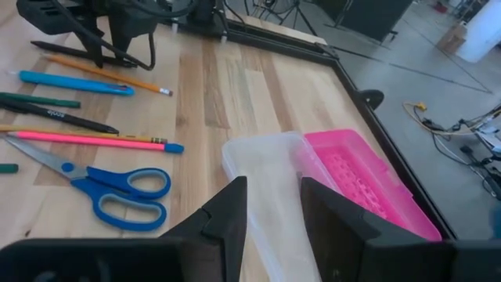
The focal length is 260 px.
- hand lateral shift for the grey-blue pen at (30, 77): left by 29 cm
- TCP approach offset of the pink marker at (174, 148): 21 cm
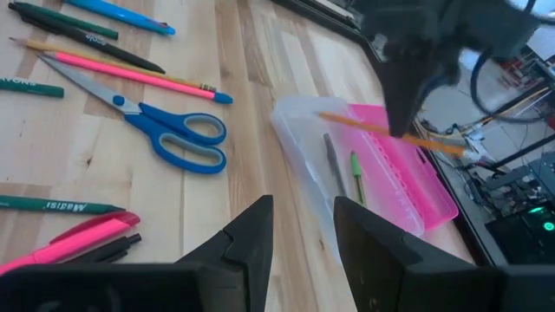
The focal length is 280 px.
- hand lateral shift for the black pen at (37, 18): left by 24 cm
- TCP approach offset of the green crayon at (39, 204): 7 cm
